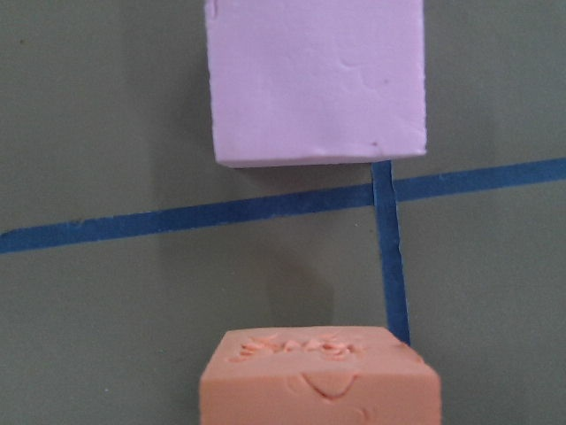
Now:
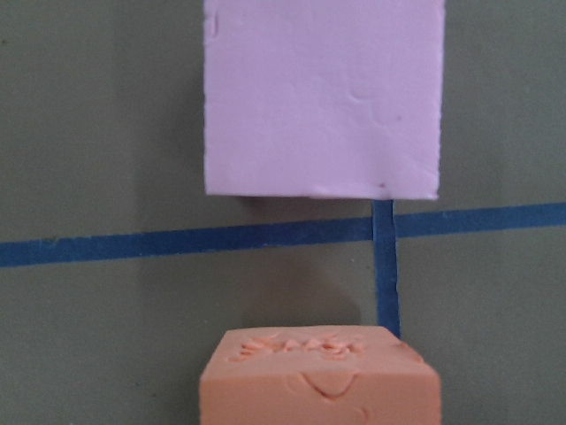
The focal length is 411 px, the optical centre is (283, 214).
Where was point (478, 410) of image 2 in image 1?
[484, 360]
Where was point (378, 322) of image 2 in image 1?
[383, 284]
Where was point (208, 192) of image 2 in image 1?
[218, 160]
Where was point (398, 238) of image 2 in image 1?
[398, 202]
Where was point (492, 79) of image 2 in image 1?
[479, 45]
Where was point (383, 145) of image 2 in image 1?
[373, 107]
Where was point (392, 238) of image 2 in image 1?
[392, 202]
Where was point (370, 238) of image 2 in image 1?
[372, 203]
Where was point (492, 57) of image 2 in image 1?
[478, 24]
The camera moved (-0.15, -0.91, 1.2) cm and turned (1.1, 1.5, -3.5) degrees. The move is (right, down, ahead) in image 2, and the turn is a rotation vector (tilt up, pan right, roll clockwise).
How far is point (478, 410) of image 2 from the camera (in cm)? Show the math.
Match in image 1: (484, 360)
Lens distortion: small
With the camera's turn undone = (484, 360) rotated by (-1.1, -1.5, 3.5) degrees = (463, 379)
Disparity in y = 379 - 410 = -31 px
Pixels from centre = 379 - 214 = 165 px
Depth = (focal length * move down - pixels from centre * move ahead) / disparity = (411 * (-0.91) - 165 * 1.2) / (-31) = (-374.01 - 198) / (-31) = -572.01 / (-31) = 18.5 cm
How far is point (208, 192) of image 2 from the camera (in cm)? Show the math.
Match in image 1: (218, 160)
Lens distortion: small
With the camera's turn undone = (218, 160) rotated by (-1.1, -1.5, 3.5) degrees = (210, 164)
Disparity in y = 164 - 192 = -28 px
Pixels from centre = 164 - 214 = -50 px
Depth = (focal length * move down - pixels from centre * move ahead) / disparity = (411 * (-0.91) - (-50) * 1.2) / (-28) = (-374.01 - (-60)) / (-28) = -314.01 / (-28) = 11.2 cm
